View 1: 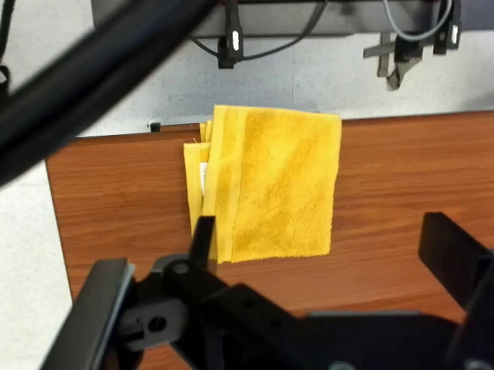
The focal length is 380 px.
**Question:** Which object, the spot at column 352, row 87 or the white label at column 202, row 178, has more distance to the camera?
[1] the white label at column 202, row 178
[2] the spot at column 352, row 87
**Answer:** [2]

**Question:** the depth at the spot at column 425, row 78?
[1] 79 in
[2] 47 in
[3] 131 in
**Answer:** [2]

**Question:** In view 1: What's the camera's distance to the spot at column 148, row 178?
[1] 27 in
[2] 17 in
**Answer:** [2]

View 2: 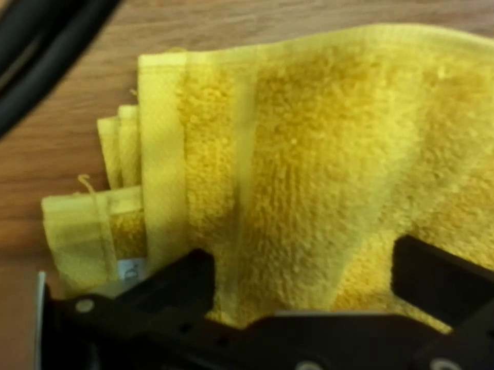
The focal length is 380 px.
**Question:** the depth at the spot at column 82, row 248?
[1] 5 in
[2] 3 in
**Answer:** [1]

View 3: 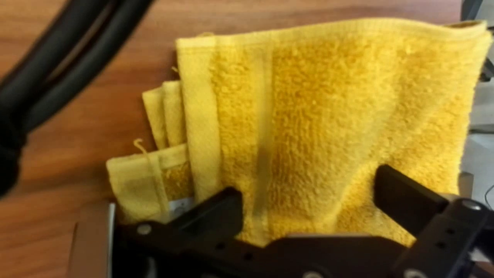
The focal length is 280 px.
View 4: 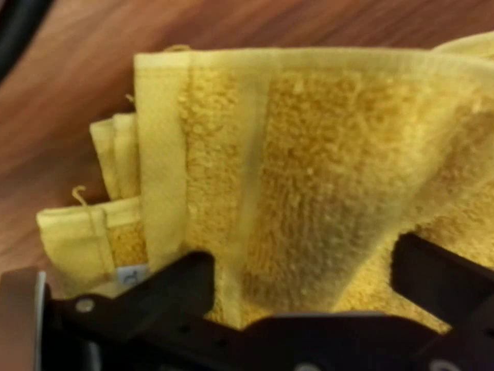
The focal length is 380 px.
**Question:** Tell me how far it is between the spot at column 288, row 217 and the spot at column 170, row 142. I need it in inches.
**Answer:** 2 in

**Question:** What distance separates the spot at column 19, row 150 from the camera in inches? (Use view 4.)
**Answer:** 5 in

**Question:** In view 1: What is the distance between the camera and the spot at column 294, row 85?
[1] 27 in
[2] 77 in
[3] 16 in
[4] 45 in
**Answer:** [4]

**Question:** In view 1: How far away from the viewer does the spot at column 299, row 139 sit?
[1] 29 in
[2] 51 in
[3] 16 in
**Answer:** [3]

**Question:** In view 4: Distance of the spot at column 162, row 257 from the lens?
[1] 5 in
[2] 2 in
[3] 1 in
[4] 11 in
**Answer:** [1]

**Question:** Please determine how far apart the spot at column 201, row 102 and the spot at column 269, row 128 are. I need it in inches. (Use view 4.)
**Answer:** 1 in

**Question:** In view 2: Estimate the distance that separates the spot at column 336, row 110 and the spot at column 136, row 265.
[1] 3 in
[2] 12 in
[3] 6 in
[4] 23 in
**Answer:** [1]

